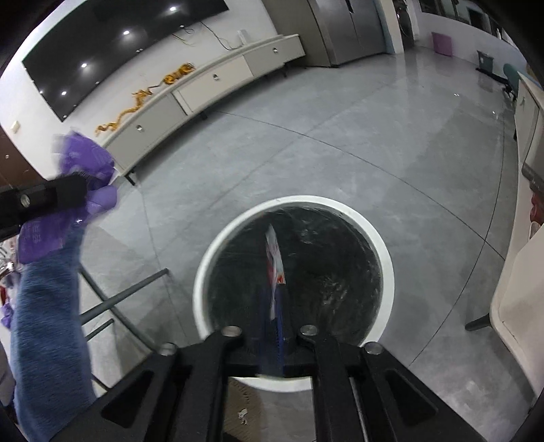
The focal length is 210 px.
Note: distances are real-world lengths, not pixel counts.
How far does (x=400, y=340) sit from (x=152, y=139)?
5.352 feet

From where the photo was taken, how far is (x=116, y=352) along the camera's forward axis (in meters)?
0.565

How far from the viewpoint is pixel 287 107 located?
104.1 centimetres

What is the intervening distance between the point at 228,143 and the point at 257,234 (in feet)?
2.852

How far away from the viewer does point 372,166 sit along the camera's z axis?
609mm

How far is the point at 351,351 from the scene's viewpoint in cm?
7.1

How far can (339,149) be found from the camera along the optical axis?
70.3cm

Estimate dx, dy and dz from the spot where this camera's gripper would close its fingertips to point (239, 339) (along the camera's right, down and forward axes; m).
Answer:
(-0.013, 0.005, -0.052)

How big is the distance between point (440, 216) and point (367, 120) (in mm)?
557

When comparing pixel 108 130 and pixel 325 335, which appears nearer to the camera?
pixel 325 335

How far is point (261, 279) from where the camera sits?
37.1 cm

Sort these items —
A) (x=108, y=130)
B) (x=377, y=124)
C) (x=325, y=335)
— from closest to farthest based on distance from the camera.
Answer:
1. (x=325, y=335)
2. (x=377, y=124)
3. (x=108, y=130)

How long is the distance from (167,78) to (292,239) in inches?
61.57

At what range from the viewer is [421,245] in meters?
0.426

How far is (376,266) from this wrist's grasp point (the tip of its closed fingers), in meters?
0.146

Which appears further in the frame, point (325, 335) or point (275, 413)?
point (275, 413)

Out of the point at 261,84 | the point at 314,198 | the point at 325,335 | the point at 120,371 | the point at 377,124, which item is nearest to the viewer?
the point at 325,335

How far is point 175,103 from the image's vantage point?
1.111 metres

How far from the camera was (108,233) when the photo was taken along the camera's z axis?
107.0 centimetres

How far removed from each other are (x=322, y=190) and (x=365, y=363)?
0.615 m

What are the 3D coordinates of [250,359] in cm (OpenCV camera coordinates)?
(-0.7, 4.8, 7.1)

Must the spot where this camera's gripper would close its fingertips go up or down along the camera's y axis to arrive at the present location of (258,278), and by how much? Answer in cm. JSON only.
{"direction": "down", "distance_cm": 3.9}

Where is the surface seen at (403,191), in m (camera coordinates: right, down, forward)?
(0.403, -0.134, 0.519)

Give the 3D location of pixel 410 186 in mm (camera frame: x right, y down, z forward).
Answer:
(434, -154, 519)

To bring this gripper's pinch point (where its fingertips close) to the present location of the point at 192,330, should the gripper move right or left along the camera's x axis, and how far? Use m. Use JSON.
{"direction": "left", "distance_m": 0.217}

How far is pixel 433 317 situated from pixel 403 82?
1.421 metres

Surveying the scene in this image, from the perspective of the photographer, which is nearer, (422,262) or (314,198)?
(314,198)
